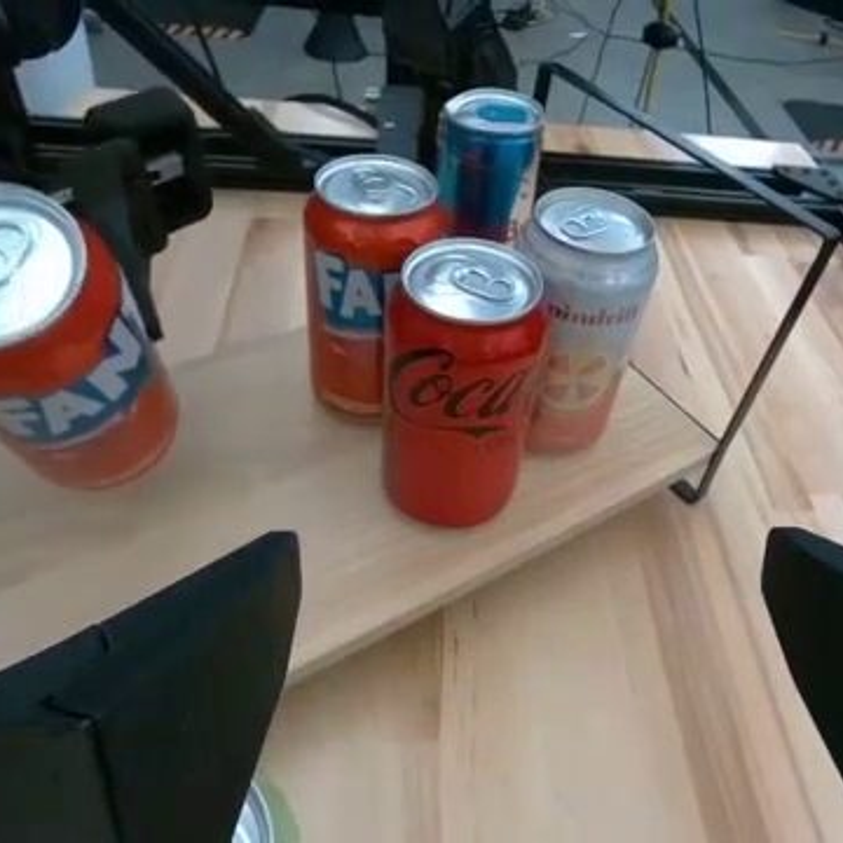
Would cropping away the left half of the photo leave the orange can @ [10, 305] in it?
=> No.
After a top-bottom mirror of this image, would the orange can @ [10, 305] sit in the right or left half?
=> Left.
